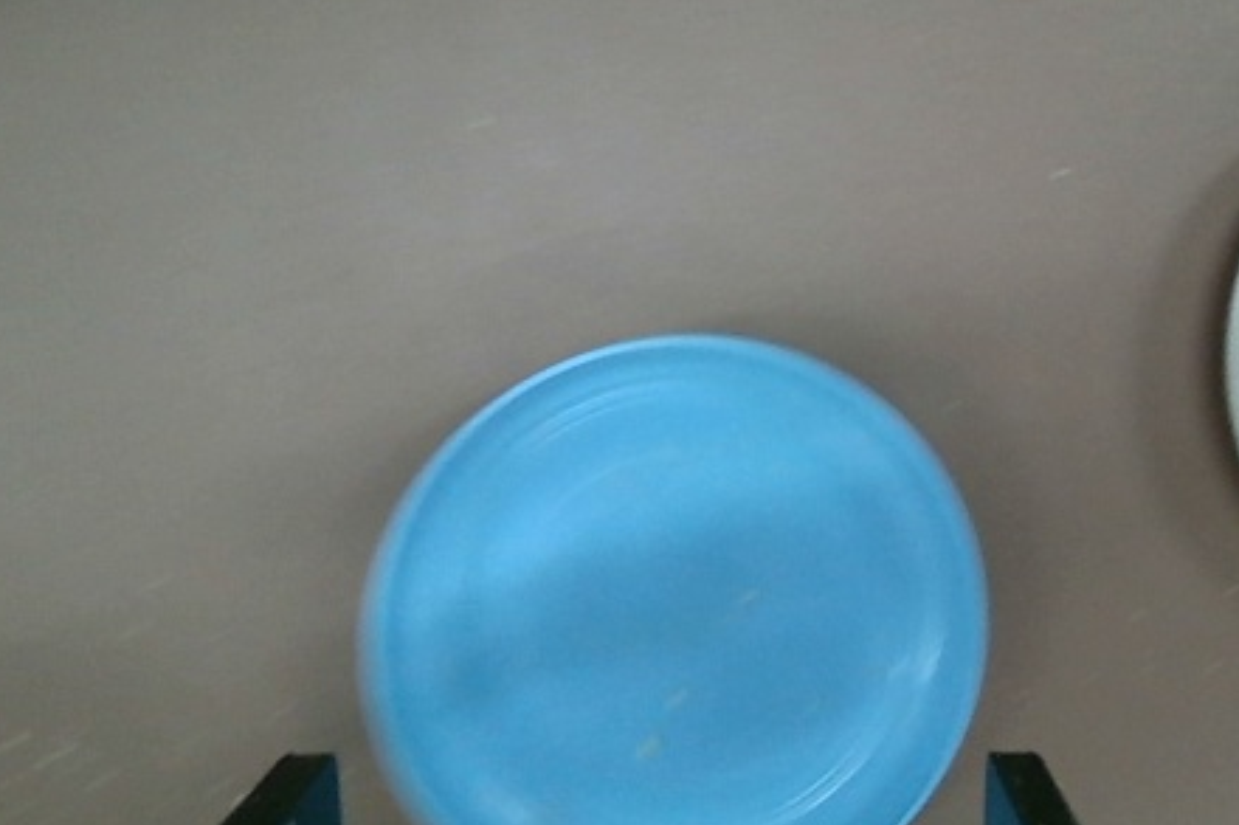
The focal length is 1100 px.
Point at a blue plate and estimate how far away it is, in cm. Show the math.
Location: (674, 618)
Endpoints: (397, 795), (949, 479)
Size in pixels = √((949 - 397)² + (795 - 479)²) = 636 px
True size ≈ 20.5 cm
Depth = focal length · true size / size in pixels = 1100 · 20.5 / 636 = 35.5 cm
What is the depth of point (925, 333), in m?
0.382
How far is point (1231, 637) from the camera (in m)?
0.405
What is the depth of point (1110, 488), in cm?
39.5
